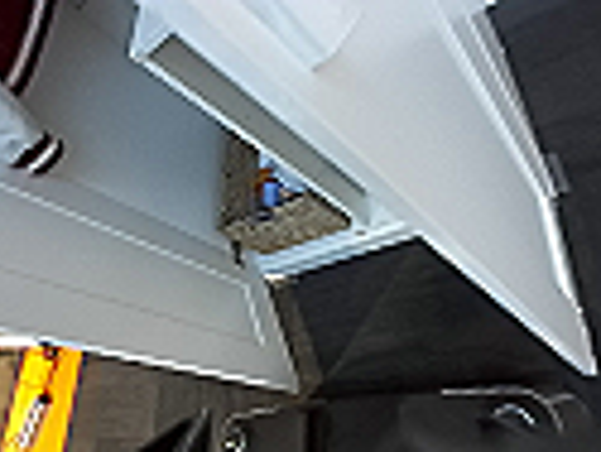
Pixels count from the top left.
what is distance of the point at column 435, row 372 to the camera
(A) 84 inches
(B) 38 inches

(B)

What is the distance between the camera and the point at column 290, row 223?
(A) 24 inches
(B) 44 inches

(B)

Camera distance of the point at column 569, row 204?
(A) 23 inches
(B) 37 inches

(B)

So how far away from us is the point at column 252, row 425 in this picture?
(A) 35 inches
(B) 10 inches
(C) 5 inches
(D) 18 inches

(A)

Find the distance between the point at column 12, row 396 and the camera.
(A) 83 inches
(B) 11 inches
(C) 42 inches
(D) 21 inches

(A)

